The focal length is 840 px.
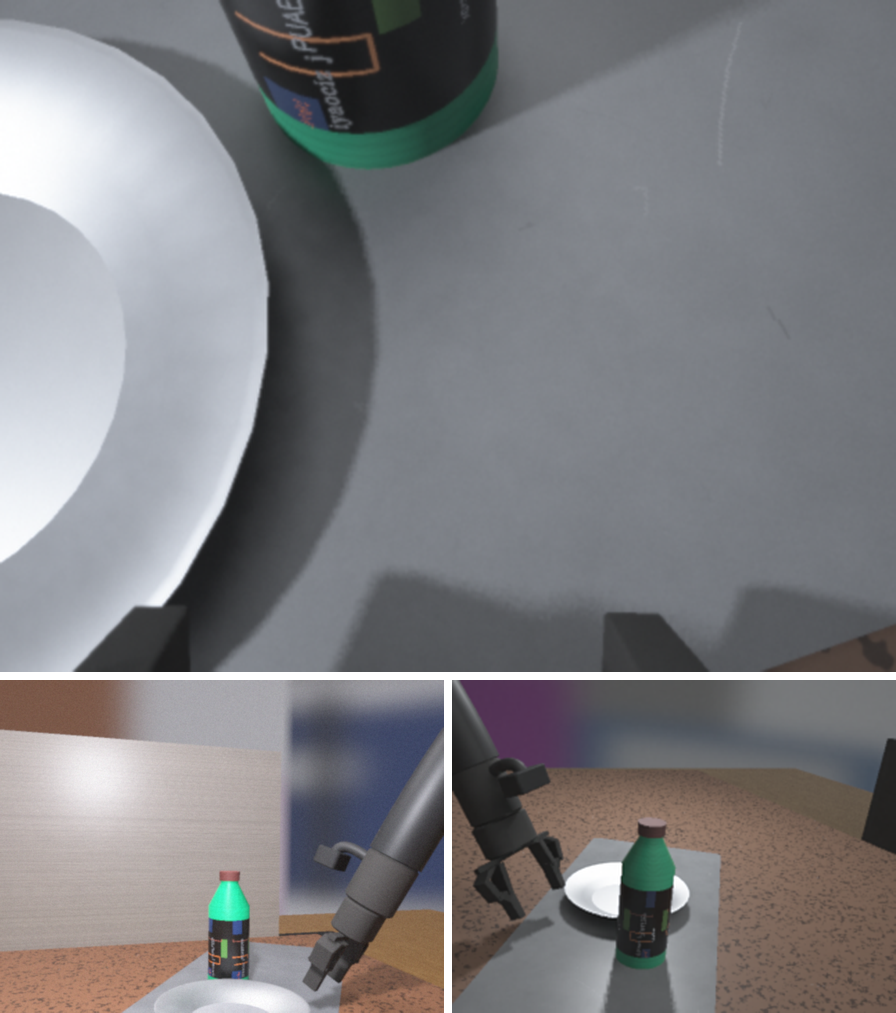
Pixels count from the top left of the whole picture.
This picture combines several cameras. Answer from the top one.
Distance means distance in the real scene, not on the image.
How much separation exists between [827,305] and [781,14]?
0.076m

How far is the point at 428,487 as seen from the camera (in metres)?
0.173

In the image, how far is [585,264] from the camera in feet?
0.617

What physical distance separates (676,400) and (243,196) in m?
0.100

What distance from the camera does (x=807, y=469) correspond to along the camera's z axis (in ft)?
0.555

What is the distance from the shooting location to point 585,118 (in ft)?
0.660

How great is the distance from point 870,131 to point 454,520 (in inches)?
5.01

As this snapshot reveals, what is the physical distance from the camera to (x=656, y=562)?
165 millimetres

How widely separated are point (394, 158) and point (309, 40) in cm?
4.4

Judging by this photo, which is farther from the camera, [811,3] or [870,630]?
[811,3]

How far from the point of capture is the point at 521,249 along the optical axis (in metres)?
0.191

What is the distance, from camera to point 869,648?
0.158 metres

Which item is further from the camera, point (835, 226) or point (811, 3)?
point (811, 3)

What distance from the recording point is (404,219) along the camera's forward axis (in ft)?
0.642

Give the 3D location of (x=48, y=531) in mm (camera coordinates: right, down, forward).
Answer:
(-84, 41, 171)

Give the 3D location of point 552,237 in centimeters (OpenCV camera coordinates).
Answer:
(2.4, -2.2, 19.1)

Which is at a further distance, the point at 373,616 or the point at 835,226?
the point at 835,226

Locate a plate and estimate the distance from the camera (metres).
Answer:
(11, 346), 0.188 metres
